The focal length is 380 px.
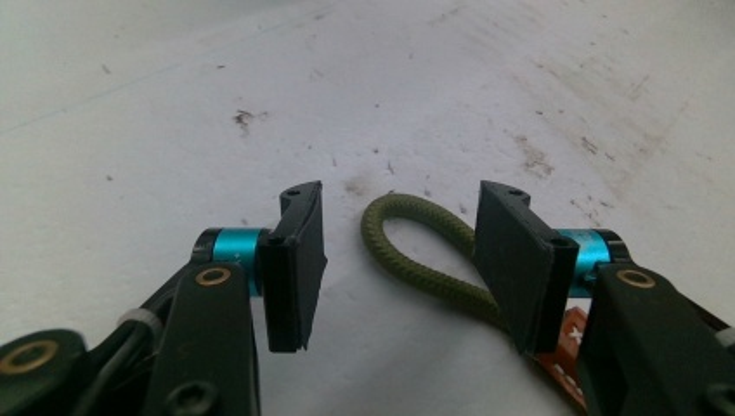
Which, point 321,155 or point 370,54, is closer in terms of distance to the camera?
point 321,155

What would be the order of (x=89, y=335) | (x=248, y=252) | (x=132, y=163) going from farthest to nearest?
(x=132, y=163), (x=89, y=335), (x=248, y=252)

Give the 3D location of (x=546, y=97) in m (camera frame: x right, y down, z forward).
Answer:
(0.085, -0.051, 0.176)

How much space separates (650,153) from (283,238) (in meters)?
0.176

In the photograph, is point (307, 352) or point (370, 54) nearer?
point (307, 352)

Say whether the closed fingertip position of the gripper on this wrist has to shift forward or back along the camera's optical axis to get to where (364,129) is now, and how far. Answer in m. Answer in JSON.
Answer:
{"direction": "forward", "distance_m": 0.035}

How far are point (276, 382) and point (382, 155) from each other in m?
0.085

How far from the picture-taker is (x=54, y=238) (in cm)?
10.6

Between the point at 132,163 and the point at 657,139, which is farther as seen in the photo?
the point at 657,139

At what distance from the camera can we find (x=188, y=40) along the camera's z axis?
0.520 ft

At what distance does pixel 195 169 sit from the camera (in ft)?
0.413

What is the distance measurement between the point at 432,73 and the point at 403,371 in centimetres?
12.9

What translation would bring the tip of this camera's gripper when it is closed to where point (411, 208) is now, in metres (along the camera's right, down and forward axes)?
(0.005, -0.006, 0.013)

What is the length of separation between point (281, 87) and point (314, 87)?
13 millimetres

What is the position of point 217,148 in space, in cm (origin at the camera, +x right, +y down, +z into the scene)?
(-5.2, -2.1, 13.2)

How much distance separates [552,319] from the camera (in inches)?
2.92

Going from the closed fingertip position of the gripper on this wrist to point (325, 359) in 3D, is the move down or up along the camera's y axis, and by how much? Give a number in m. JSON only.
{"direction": "down", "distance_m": 0.034}

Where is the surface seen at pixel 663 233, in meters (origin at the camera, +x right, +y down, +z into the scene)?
(0.115, 0.010, 0.144)

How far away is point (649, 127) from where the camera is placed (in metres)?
0.177

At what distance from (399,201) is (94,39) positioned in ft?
0.461

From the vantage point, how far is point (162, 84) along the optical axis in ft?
0.470

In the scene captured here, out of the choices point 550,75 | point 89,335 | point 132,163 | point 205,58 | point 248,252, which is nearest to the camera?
point 248,252

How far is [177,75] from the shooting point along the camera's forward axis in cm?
14.7

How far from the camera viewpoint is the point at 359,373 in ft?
0.328

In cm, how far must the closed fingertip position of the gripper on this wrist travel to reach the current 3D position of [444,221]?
2.0

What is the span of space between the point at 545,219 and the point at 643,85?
121mm

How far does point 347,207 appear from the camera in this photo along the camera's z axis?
12.7cm
